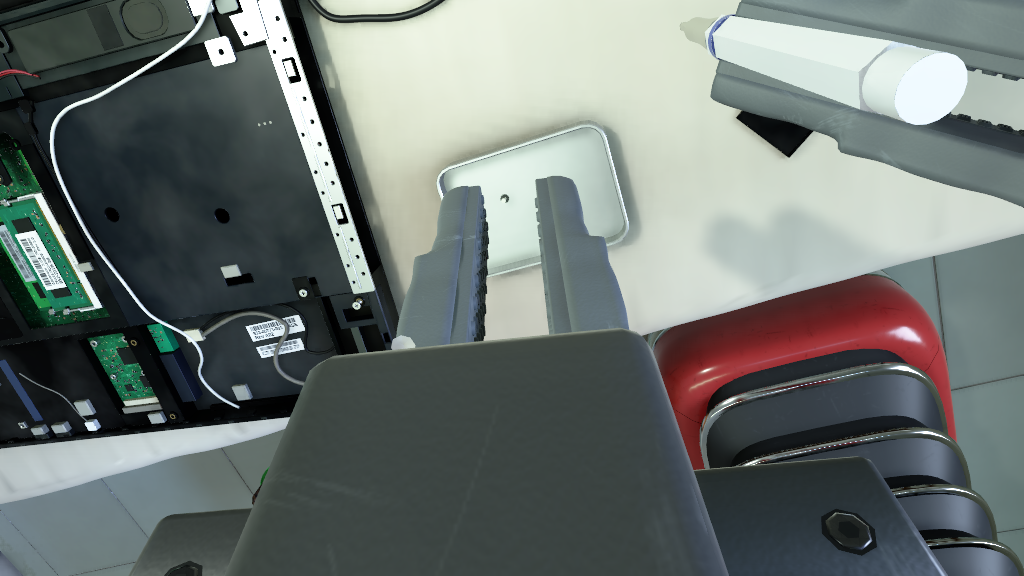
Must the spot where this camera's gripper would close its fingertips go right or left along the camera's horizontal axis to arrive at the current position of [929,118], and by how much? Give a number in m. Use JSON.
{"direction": "right", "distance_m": 0.064}

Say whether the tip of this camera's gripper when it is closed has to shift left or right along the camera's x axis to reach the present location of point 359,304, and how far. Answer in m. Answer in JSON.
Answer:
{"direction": "left", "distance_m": 0.084}

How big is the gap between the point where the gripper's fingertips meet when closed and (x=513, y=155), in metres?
0.14

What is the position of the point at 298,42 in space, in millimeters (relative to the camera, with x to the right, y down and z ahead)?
(-106, -122, 283)

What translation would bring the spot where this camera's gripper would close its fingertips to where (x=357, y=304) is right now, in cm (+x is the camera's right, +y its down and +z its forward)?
(-8.5, 3.3, 14.9)

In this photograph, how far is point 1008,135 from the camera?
0.13 m

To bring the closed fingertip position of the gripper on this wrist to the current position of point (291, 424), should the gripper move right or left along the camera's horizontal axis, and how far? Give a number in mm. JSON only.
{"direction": "left", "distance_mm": 18}

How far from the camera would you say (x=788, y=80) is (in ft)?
0.39

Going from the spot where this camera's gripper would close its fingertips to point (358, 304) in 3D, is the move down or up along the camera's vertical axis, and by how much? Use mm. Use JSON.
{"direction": "down", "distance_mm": 33}

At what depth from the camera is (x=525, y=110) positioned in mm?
287

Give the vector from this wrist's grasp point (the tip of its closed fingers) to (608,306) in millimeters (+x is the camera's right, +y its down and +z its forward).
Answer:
(18, 27, -61)

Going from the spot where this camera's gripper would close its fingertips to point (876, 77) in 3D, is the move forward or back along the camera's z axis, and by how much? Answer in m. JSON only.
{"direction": "back", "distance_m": 0.077}

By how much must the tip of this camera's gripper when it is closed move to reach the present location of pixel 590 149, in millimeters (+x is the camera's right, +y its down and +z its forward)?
(40, -46, 121)

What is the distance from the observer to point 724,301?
31.6 cm

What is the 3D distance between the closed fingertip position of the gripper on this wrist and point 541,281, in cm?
15.9

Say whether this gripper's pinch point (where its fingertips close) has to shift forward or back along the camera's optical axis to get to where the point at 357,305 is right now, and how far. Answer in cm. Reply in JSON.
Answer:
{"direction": "forward", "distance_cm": 15.0}

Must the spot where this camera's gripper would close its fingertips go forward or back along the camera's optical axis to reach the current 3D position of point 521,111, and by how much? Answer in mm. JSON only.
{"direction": "forward", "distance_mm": 121}
